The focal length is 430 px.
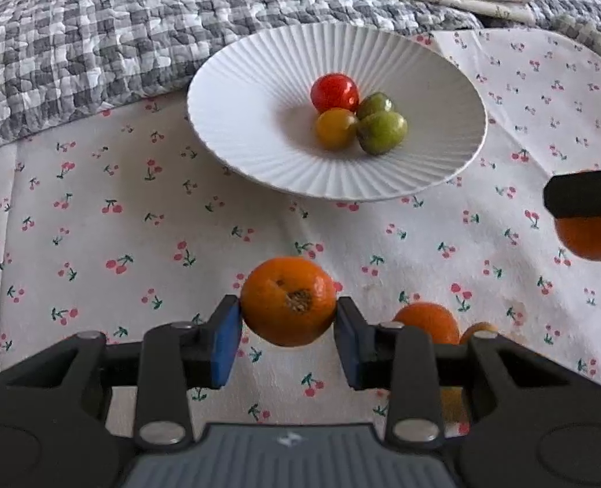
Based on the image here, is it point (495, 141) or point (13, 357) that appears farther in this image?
point (495, 141)

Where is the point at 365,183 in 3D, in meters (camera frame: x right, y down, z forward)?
(0.038, -0.035, 0.249)

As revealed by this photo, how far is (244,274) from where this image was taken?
24.2 cm

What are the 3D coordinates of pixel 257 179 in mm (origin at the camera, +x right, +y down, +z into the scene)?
(-23, -35, 231)

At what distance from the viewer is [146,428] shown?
63 mm

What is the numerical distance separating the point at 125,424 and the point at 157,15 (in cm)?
33.0

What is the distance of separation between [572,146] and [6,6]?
24.48 inches

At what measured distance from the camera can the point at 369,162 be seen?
11.13 inches

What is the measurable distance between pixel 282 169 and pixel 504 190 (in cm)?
16.2

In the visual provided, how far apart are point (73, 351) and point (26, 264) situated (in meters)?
0.206

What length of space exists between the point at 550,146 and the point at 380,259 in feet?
0.658

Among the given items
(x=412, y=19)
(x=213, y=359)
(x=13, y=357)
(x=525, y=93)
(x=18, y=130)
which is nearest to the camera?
(x=213, y=359)

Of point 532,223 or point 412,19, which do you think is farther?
point 412,19

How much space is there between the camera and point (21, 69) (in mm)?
295

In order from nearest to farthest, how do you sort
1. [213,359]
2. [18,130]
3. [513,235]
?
[213,359], [513,235], [18,130]

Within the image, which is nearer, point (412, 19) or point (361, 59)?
point (361, 59)

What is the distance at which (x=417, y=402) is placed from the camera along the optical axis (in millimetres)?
71

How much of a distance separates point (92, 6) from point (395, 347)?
0.405 metres

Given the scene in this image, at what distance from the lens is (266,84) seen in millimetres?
323

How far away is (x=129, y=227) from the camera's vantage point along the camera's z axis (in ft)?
0.861

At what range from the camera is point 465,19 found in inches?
15.03

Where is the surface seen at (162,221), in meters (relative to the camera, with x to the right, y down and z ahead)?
(-0.088, -0.014, 0.267)

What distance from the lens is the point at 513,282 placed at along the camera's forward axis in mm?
241
